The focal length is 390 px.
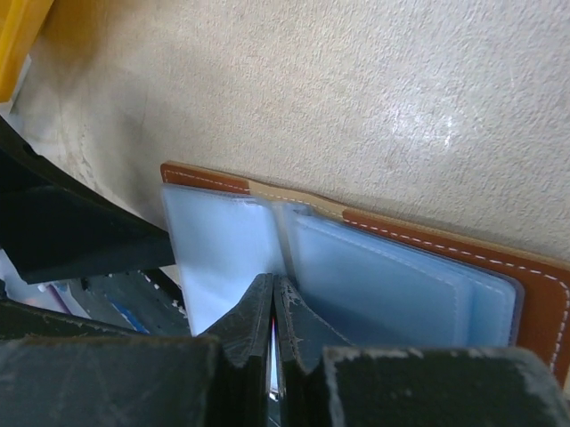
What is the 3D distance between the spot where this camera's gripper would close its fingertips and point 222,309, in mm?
35

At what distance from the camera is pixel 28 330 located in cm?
10.8

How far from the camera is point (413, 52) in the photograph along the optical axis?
0.089 meters

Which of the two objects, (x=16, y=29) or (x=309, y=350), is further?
(x=16, y=29)

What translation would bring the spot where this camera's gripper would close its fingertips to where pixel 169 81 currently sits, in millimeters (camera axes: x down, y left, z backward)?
(-80, 41, -4)

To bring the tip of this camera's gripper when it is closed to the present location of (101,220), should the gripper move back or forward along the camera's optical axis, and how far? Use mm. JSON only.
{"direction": "forward", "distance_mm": 23}

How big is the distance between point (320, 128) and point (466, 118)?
0.041 meters

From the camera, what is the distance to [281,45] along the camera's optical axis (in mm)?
111

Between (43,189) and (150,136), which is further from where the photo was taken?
(150,136)

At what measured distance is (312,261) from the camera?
0.127 m

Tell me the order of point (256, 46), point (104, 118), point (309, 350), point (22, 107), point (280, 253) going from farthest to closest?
point (22, 107), point (104, 118), point (280, 253), point (256, 46), point (309, 350)

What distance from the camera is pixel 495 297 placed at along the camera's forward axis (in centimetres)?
9.0

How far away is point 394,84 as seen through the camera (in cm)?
9.4

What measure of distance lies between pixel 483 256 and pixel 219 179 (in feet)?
0.315

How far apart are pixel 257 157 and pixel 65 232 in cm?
9.9

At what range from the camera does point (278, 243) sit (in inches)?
5.43

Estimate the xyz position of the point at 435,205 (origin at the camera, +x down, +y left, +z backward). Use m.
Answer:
(-0.002, -0.038, -0.100)

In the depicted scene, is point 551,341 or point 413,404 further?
point 551,341

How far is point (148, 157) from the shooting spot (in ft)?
0.611

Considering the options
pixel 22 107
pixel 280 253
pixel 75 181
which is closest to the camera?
pixel 280 253

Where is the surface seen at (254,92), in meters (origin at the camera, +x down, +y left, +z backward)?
(-0.039, 0.010, -0.125)

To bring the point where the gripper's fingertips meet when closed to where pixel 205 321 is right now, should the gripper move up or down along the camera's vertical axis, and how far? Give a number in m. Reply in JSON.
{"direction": "down", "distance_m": 0.023}

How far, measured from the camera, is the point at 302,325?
0.298 ft

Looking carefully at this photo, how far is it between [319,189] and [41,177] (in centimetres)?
11.3

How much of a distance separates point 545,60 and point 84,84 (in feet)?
0.670

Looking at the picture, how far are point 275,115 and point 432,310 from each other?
7.4 cm

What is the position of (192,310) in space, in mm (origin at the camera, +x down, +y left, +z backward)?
(47, 45, -186)
